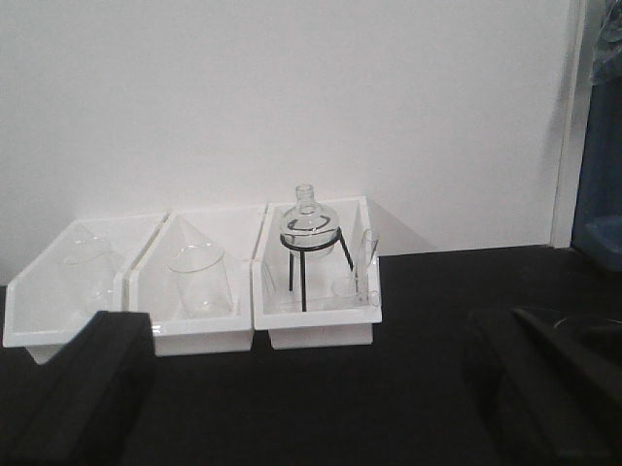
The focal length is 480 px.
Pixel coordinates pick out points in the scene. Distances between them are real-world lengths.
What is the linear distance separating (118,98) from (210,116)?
13.1 centimetres

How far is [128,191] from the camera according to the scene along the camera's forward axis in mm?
754

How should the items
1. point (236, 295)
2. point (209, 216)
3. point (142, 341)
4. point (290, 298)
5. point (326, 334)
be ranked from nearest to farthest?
point (142, 341)
point (326, 334)
point (290, 298)
point (236, 295)
point (209, 216)

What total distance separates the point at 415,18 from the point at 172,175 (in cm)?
41.4

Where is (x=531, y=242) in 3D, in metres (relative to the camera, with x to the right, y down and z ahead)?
(0.350, 0.040, 0.769)

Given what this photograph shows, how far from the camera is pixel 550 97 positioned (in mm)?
668

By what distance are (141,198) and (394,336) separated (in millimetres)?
440

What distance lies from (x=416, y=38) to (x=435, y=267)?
13.23 inches

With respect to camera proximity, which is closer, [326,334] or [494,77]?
[326,334]

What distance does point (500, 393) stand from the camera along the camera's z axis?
87mm

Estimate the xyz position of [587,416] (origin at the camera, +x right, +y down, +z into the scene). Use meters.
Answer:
(0.042, 0.030, 0.073)

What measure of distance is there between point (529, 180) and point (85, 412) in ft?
2.451

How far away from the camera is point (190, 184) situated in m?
0.746

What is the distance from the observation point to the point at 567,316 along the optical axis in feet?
2.015

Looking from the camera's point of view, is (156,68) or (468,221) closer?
(156,68)

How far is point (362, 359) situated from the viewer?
22.94 inches

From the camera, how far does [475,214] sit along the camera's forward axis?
753 mm

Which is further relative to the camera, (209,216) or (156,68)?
(209,216)

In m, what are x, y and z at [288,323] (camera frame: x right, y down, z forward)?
(-0.027, 0.127, 0.569)

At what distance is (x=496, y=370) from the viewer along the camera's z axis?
0.088m

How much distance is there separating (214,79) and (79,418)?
645 mm

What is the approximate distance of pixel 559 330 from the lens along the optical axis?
0.593 metres

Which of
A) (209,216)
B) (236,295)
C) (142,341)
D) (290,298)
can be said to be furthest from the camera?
(209,216)
